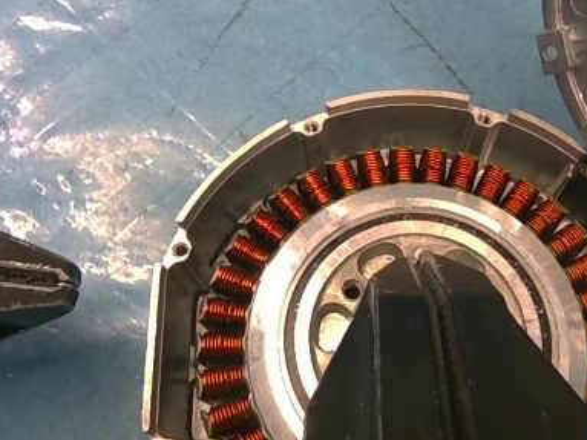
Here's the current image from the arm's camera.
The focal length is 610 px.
Compute the norm of the vector from pixel (281,382) to the motor housing at (386,167).
[1] 20.3 cm [2] 2.3 cm [3] 9.9 cm [4] 4.8 cm
Answer:
[4]
what is distance of the motor housing at (386,167) to the camera
[1] 12.5 cm [2] 4.1 cm [3] 21.7 cm [4] 7.2 cm
Answer:
[1]
So is pixel (413,187) further from the camera than 5.1 cm, would you say?
[1] Yes [2] No
Answer:
[1]
What depth does the camera see pixel (281,382) at?
[1] 5.0 cm [2] 16.1 cm [3] 7.4 cm [4] 10.9 cm
Answer:
[4]
Figure out whether pixel (195,425) or pixel (39,51) is nearer the camera.
[1] pixel (195,425) [2] pixel (39,51)
Answer:
[1]
